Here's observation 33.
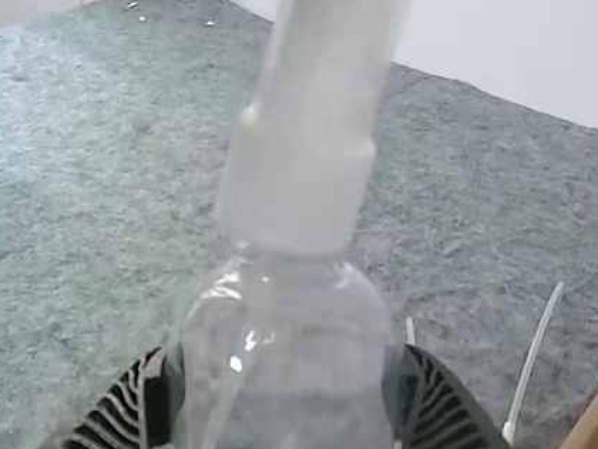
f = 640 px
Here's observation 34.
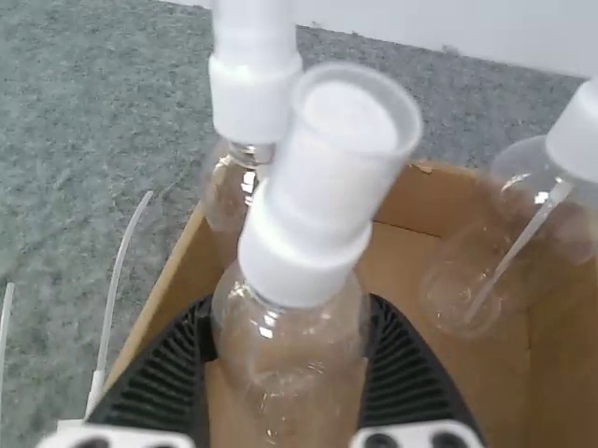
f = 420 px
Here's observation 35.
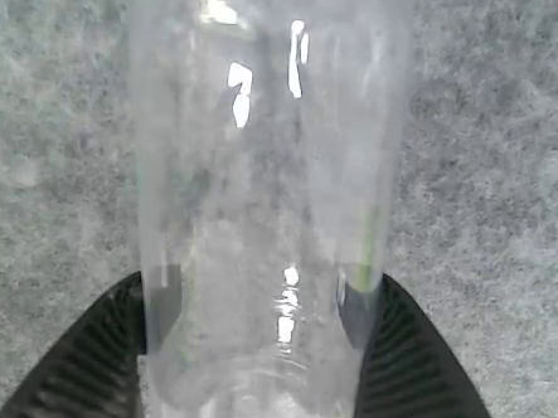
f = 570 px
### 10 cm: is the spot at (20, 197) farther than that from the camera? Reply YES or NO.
YES

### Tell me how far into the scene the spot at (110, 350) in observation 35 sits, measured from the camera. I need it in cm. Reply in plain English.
10.1 cm or so.

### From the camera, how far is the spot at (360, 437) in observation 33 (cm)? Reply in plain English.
Around 12.6 cm.

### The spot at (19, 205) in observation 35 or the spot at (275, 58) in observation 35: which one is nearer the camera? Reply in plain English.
The nearer one is the spot at (275, 58) in observation 35.

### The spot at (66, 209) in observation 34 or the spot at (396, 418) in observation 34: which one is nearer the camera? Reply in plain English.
That's the spot at (396, 418) in observation 34.

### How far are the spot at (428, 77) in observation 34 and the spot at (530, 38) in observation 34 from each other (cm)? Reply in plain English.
The distance is about 9.2 cm.

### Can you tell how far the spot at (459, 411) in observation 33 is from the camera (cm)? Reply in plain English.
Approximately 10.3 cm.

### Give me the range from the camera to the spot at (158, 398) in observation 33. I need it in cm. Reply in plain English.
About 11.6 cm from the camera.

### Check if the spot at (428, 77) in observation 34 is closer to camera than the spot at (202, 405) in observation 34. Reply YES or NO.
NO

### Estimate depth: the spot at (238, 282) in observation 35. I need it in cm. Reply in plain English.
The depth is 14.4 cm.

